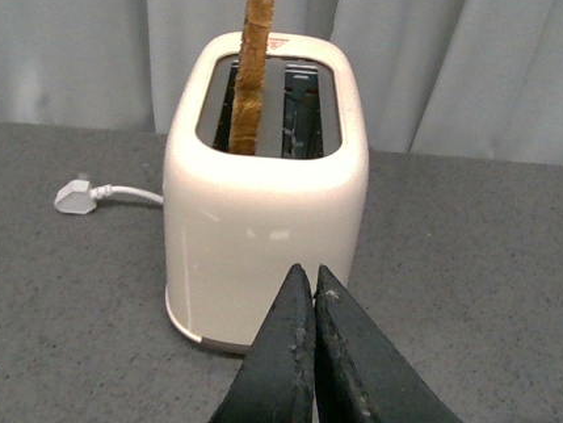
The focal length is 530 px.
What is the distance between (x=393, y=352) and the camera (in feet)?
0.253

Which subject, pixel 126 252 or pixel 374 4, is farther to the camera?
pixel 374 4

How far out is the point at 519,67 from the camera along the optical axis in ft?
1.798

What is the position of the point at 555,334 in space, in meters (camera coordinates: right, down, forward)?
(0.221, 0.099, 0.437)

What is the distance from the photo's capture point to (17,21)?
0.556 m

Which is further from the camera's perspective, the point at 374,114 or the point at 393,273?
the point at 374,114

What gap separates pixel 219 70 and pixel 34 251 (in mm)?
233

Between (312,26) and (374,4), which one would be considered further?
(312,26)

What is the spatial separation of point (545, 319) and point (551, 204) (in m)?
0.177

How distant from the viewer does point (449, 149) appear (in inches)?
24.50

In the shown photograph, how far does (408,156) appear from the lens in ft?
2.070

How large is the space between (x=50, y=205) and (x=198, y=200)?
0.894ft

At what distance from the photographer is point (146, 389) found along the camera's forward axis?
0.363 m

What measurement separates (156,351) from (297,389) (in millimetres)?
341

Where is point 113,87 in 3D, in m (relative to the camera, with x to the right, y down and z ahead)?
(-0.197, -0.145, 0.599)

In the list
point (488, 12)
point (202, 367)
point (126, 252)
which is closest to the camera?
point (202, 367)

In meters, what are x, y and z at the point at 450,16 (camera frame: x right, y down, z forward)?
(0.172, -0.198, 0.531)

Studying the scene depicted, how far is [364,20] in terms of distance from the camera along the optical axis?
52.2 cm

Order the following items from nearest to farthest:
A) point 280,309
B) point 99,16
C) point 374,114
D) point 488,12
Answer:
point 280,309 < point 488,12 < point 99,16 < point 374,114

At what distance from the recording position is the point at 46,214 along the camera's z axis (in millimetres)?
495

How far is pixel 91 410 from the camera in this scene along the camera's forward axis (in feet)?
1.140

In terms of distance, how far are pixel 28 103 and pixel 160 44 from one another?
0.196 m
